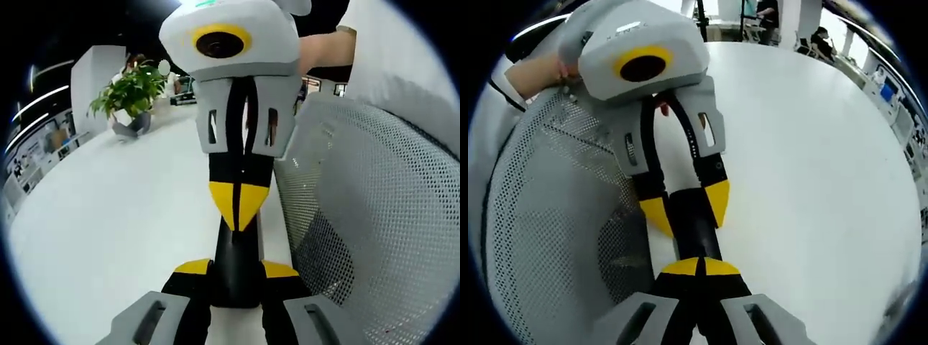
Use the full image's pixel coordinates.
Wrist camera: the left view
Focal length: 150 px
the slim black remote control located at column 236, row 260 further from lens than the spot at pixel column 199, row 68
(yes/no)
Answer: Yes
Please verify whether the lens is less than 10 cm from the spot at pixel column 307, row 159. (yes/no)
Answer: No
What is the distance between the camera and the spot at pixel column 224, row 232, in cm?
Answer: Approx. 13.9 cm
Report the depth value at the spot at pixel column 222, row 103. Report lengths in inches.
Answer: Approx. 3.8 in
